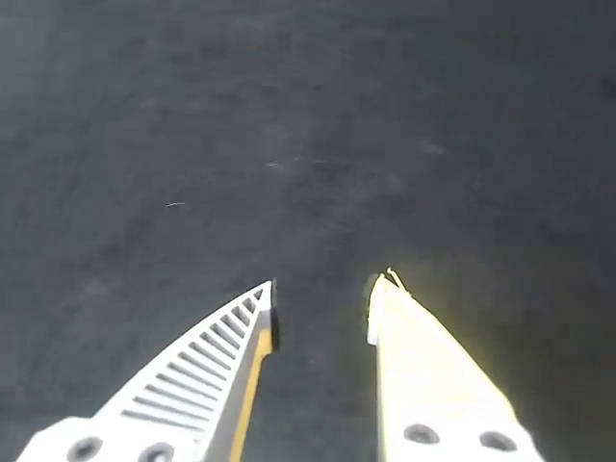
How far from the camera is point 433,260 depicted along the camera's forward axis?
0.179 meters

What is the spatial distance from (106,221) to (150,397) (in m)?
0.128

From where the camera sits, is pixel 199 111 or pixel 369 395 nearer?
pixel 369 395

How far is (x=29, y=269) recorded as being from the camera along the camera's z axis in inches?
7.51

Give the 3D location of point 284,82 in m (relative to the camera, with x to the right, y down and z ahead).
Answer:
(-0.006, -0.067, 0.206)

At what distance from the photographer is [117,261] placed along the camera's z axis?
18.9cm

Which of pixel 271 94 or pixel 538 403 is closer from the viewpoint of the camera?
pixel 538 403

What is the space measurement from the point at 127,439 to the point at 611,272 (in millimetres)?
184

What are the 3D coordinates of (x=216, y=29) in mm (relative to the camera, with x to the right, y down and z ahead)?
(-40, -97, 217)

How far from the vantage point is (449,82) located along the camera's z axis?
0.657ft

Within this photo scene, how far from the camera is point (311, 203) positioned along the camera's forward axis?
18.9 centimetres

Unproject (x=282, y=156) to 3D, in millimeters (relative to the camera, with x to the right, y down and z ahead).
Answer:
(-7, -31, 196)

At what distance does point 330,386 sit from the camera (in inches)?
6.67

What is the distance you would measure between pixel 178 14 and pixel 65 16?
6.0cm

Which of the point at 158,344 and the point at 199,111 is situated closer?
the point at 158,344

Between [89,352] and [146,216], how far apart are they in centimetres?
6.0

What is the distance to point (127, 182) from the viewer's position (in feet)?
0.649

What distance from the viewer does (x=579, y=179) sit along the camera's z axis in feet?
0.605

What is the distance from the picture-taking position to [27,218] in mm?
197

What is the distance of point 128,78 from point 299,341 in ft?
0.486

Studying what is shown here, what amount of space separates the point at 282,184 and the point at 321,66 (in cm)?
6.1
